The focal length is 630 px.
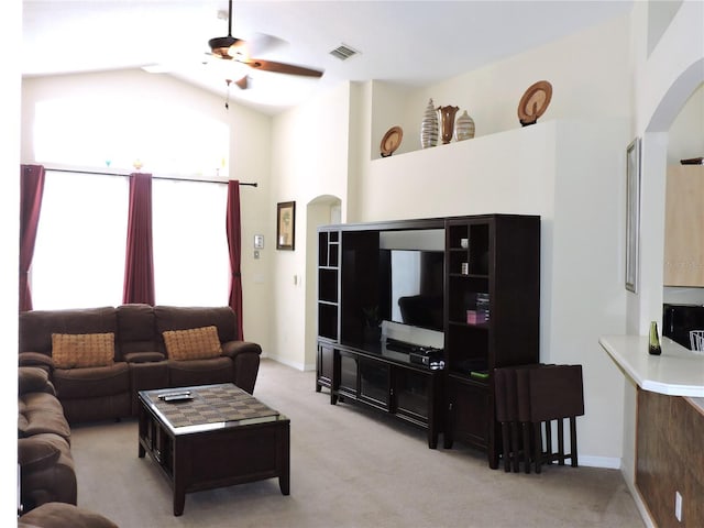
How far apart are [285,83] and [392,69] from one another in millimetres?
1412

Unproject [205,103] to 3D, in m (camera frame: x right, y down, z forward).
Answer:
(-1.90, -2.07, 8.16)

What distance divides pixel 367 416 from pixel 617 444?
2189mm

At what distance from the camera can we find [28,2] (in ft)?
15.8

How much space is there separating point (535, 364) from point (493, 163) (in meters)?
1.64

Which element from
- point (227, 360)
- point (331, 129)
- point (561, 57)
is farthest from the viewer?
point (331, 129)

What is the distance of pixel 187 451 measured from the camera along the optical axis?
3.61 meters

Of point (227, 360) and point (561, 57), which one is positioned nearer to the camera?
point (561, 57)

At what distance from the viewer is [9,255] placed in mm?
674

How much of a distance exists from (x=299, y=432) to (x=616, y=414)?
2459mm

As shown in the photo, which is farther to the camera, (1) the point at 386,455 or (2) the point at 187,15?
(2) the point at 187,15

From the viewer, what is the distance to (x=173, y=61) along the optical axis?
7.11 m

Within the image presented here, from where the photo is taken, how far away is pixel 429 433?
486 centimetres

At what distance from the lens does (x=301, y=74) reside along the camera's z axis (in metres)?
4.37

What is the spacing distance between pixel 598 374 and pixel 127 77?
247 inches

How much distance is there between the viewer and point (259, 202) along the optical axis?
8555mm

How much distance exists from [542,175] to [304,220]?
3.75 meters

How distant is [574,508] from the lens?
3717 millimetres

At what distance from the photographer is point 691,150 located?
4309 mm

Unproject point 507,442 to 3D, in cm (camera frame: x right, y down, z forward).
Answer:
(107, 122, 432)

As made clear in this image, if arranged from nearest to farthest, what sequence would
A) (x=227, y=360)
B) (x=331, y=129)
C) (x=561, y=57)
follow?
1. (x=561, y=57)
2. (x=227, y=360)
3. (x=331, y=129)

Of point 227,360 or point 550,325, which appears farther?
point 227,360

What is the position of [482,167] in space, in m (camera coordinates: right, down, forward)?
(1.07, -0.79, 5.20)
